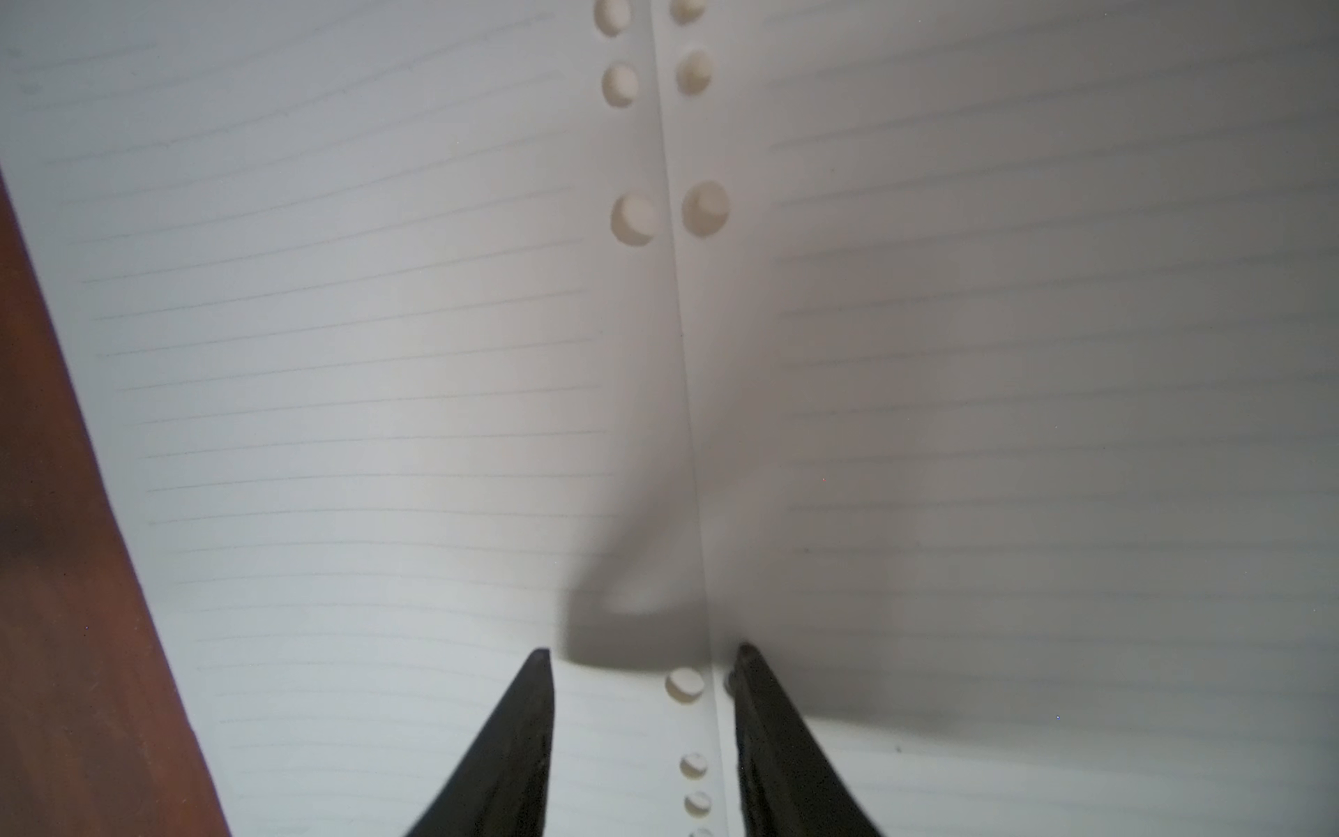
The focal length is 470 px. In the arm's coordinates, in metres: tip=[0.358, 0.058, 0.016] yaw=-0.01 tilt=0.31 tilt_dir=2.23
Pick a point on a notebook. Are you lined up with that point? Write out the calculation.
Notebook: at (362, 362)
Where the gripper would land: (662, 667)
Offset right in the image ≈ -0.064 m
Offset up in the image ≈ 0.058 m
Image right, in the arm's axes = (cos(yaw), sin(yaw)) = (cos(-0.01), sin(-0.01)) = (1.000, -0.010)
Image up, in the arm's axes = (-sin(yaw), cos(yaw)) = (0.010, 1.000)
Move = offset right * image right + offset up * image up = -0.064 * (1.000, -0.010) + 0.058 * (0.010, 1.000) = (-0.063, 0.059) m
Goal = tip + move = (0.358, 0.058) + (-0.063, 0.059) = (0.295, 0.117) m
Length of the move = sqrt((-0.063)^2 + 0.059^2) = 0.086 m
Lined up (within 0.02 m)? 0.086 >= 0.02, so no
